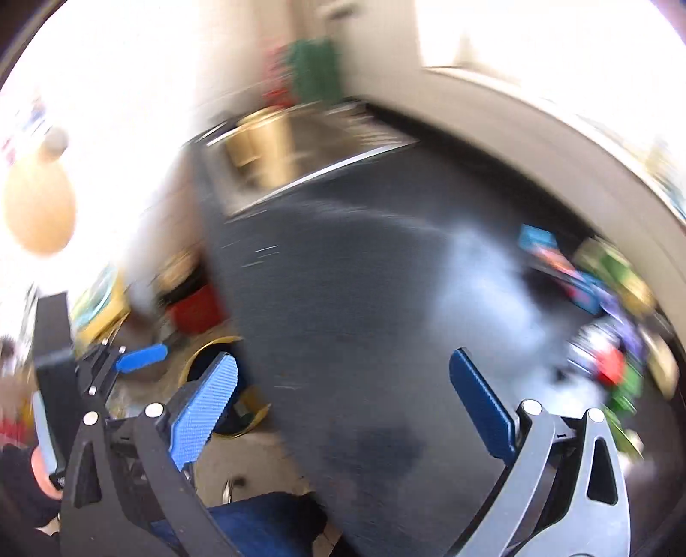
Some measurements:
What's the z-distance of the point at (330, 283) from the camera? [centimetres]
31.9 centimetres or so.
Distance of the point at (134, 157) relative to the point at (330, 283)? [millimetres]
Just about 985 millimetres.
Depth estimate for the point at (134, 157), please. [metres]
Depth: 0.682 metres.
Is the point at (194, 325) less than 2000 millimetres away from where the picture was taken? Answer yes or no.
Yes
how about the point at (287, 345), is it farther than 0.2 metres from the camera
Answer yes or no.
Yes
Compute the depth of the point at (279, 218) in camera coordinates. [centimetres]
That's 40.1 centimetres.
